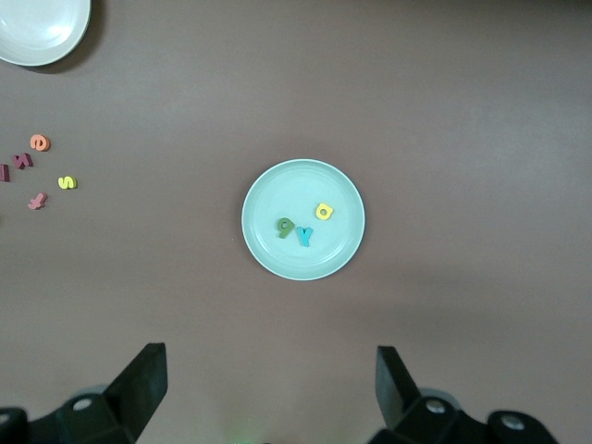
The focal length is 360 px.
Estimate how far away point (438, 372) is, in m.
0.641
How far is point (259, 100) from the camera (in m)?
0.570
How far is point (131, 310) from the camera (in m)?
0.630
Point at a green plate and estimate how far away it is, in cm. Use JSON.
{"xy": [274, 255], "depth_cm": 60.3}
